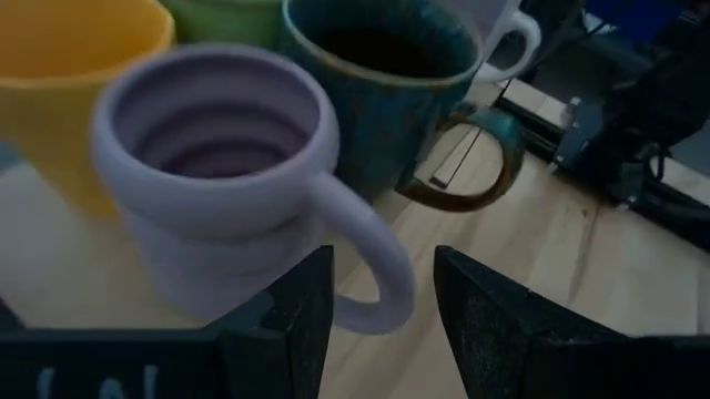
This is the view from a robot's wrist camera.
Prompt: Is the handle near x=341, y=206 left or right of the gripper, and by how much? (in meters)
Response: Left 0.015 meters

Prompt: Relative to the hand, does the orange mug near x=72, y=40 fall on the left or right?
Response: Left

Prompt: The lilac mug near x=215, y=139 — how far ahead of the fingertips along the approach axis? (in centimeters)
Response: 6.2 centimeters

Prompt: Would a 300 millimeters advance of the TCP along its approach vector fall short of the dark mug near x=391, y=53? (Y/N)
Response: N

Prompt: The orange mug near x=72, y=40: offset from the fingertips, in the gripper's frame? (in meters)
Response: Left 0.156 meters; up 0.072 meters; forward 0.102 meters

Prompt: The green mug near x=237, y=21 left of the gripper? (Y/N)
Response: Y

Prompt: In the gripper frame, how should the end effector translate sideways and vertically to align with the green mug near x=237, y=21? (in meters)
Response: Left 0.070 meters; up 0.080 meters

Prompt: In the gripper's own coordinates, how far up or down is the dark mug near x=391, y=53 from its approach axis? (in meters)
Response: Up 0.066 meters

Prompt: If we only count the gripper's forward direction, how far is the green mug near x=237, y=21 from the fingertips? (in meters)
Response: 0.101 meters

